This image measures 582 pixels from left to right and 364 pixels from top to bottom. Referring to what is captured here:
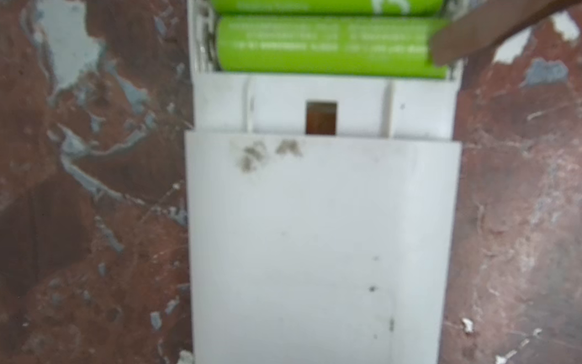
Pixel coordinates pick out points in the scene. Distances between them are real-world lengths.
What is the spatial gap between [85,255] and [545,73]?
0.116 meters

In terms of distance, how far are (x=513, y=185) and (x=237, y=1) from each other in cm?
6.9

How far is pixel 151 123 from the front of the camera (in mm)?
92

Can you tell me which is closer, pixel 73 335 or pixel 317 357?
pixel 317 357

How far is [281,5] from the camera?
0.074 metres

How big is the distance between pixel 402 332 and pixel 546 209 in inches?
1.74

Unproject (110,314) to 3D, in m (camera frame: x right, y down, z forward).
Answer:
(-0.047, 0.033, 0.098)

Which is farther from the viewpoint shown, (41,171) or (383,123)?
(41,171)

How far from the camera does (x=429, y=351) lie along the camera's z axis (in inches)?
2.81

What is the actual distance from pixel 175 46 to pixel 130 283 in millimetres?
55

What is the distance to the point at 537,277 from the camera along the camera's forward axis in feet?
0.271

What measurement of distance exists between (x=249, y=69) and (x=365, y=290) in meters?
0.046

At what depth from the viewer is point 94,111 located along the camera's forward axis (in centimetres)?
9.4

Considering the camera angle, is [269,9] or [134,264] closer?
[269,9]

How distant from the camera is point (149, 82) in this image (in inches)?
3.59

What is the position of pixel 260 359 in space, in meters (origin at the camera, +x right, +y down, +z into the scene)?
(-0.006, 0.034, 0.074)

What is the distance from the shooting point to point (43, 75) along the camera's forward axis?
0.095 m

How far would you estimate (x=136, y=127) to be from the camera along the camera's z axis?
93mm

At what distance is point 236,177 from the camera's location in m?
0.071

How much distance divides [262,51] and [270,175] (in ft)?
0.071

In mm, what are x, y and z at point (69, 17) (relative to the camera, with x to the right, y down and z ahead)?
(-50, -34, 93)
